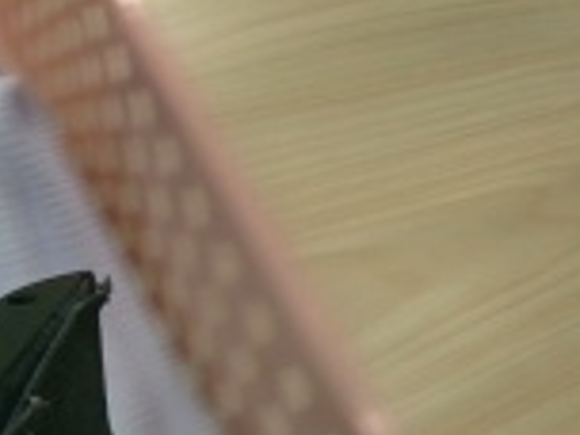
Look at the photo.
Camera-to-spot at pixel column 559, row 272 range in metres?
0.279 m.
I'd like the distance from the camera to the perforated wall at column 249, row 326. In metres, please.
0.166 m.
By what amount is the spot at pixel column 486, row 36 deeper than the spot at pixel column 238, row 249 in metres?
0.192 m.
Which is nearest the camera out of the spot at pixel column 352, row 330 and the spot at pixel column 570, row 97?
The spot at pixel column 352, row 330.
